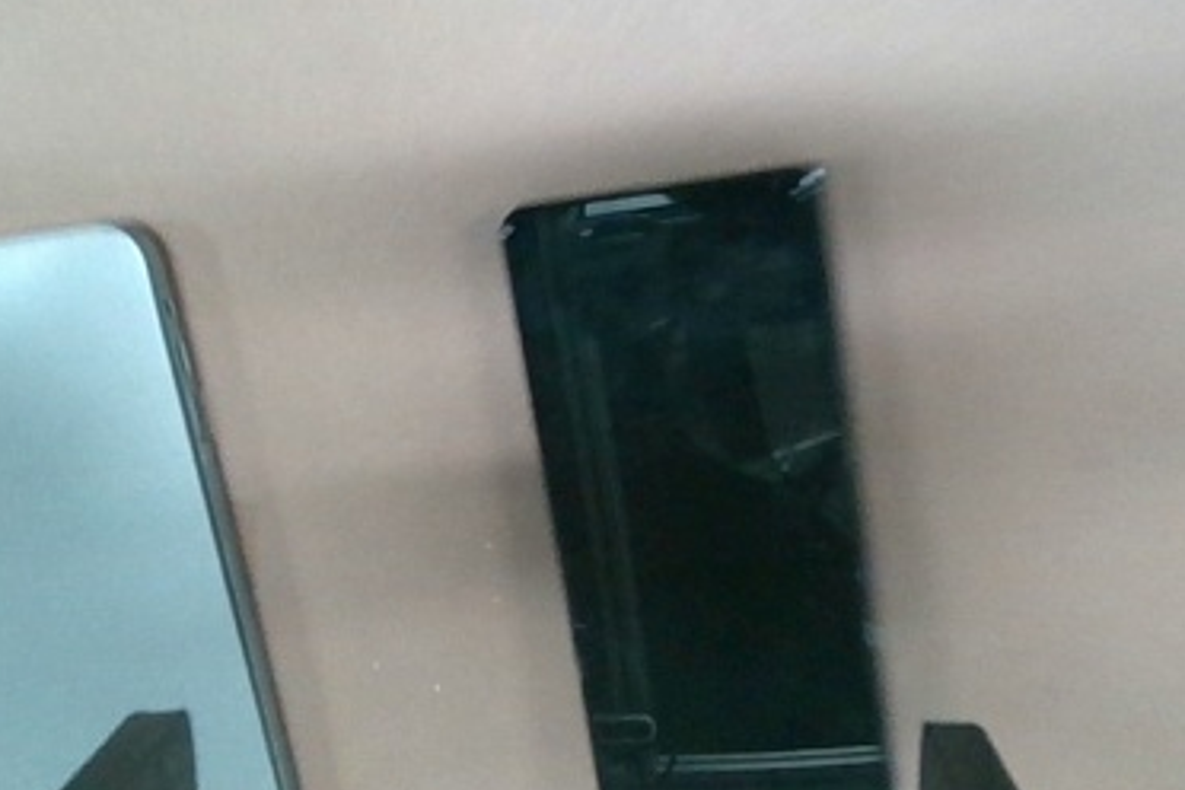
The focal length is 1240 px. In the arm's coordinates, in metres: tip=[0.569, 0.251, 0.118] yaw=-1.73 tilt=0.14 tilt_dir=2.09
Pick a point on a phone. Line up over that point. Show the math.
Phone: at (705, 492)
Where the gripper would land: (653, 460)
Gap right in the image: about 0.011 m
Gap up in the image: about -0.007 m
Image right, in the arm's axes = (cos(yaw), sin(yaw)) = (cos(-1.73), sin(-1.73)) = (-0.159, -0.987)
Image up, in the arm's axes = (-sin(yaw), cos(yaw)) = (0.987, -0.159)
Move = gap right * image right + gap up * image up = 0.011 * (-0.159, -0.987) + (-0.007) * (0.987, -0.159) = (-0.009, -0.010) m
New position = tip + move = (0.569, 0.251) + (-0.009, -0.010) = (0.560, 0.241) m
Distance to move = sqrt((-0.009)^2 + (-0.010)^2) = 0.013 m
Lined up already (within 0.02 m)? 0.013 < 0.02, so yes
